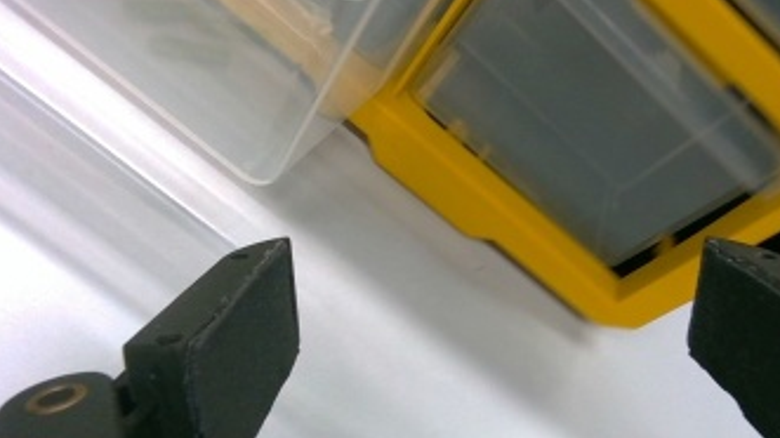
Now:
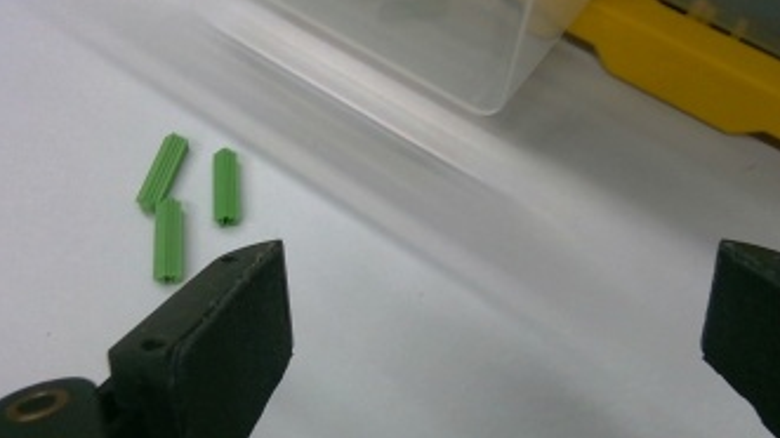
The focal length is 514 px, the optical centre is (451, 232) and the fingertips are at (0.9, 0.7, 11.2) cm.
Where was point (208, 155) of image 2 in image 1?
out of view
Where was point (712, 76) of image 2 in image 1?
[460, 187]
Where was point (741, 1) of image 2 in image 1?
[487, 130]
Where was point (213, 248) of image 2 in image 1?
out of view
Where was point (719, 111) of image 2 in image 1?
[463, 217]
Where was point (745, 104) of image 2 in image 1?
[482, 215]
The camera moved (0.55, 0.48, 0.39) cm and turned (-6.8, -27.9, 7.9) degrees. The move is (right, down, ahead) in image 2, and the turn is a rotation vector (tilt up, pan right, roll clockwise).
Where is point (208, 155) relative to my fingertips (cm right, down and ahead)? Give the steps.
Same point in image 1: out of view, so can't triangulate
Estimated depth: about 15.5 cm
Right of the camera = (x - centre x) * depth / focal length = (208 - 451) * 15.5 / 514 = -7.3 cm
Down from the camera = (y - centre y) * depth / focal length = (155 - 232) * 15.5 / 514 = -2.3 cm
Offset = (right, down, depth) - fingertips = (-7.3, -2.3, 15.5) - (0.9, 0.7, 11.2) = (-8.2, -3.0, 4.3) cm
Is that point where the fingertips would close? no
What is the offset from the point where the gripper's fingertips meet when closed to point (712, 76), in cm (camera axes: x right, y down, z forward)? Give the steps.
Same point in image 1: (460, 187)
Lens distortion: small, but the point shifts too little to triangulate reliably
Estimated depth: about 16.6 cm
Right of the camera = (x - centre x) * depth / focal length = (712 - 451) * 16.6 / 514 = 8.4 cm
Down from the camera = (y - centre y) * depth / focal length = (76 - 232) * 16.6 / 514 = -5.0 cm
Offset = (right, down, depth) - fingertips = (8.4, -5.0, 16.6) - (0.9, 0.7, 11.2) = (7.5, -5.7, 5.4) cm
Is that point where the fingertips would close? no
